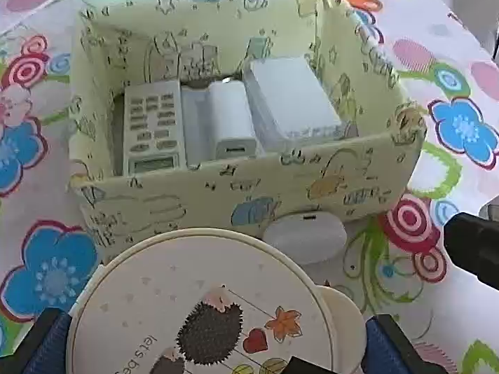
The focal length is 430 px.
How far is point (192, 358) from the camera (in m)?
0.11
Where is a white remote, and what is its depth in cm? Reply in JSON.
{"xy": [153, 113], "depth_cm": 30.7}
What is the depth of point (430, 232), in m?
0.30
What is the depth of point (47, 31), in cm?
40.5
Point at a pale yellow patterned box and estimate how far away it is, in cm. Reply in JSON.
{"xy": [200, 34], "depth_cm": 30.1}
